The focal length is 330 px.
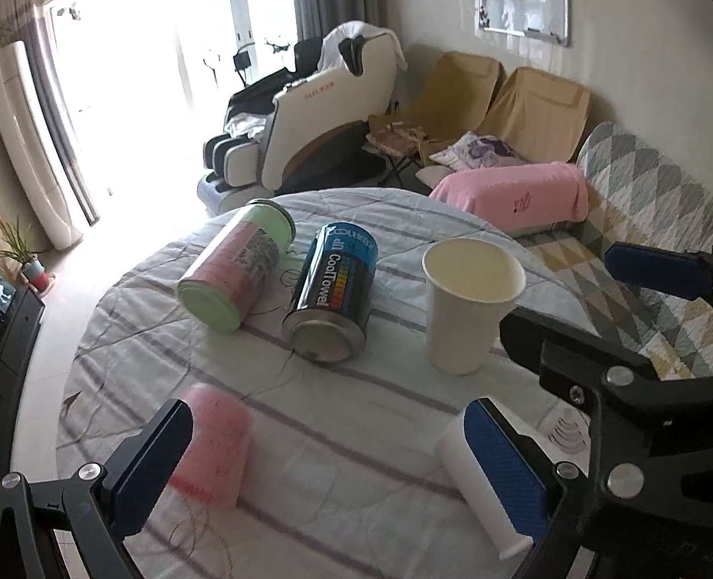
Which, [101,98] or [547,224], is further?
[101,98]

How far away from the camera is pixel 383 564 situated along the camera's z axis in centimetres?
14.5

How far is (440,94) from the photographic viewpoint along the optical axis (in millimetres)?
1664

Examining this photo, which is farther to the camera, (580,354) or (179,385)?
(179,385)

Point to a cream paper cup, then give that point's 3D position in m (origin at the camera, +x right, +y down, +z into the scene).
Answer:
[469,305], at (0.068, 0.009, 0.187)

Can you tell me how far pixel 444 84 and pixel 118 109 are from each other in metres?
2.56

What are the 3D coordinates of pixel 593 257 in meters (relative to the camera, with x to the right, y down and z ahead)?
(0.812, -0.118, 0.900)

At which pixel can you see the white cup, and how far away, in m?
(480,494), 0.144 m

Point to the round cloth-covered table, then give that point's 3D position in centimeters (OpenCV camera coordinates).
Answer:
[334, 515], at (-1.1, 14.2, 17.0)

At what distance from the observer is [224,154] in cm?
156.7

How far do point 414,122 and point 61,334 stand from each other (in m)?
2.32

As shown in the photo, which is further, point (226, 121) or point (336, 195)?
point (226, 121)

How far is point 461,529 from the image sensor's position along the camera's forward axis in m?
0.16

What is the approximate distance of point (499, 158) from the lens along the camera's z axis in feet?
3.64

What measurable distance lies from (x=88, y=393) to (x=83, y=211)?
2591 millimetres

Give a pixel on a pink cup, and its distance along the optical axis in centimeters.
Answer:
(211,446), 15.7 centimeters

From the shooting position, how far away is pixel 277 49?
174.2 cm

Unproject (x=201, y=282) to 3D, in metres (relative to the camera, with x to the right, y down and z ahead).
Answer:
(-0.124, -0.007, 0.243)

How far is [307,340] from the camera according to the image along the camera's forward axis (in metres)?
0.24

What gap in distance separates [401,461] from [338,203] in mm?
337

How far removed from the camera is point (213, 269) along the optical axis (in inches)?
9.86
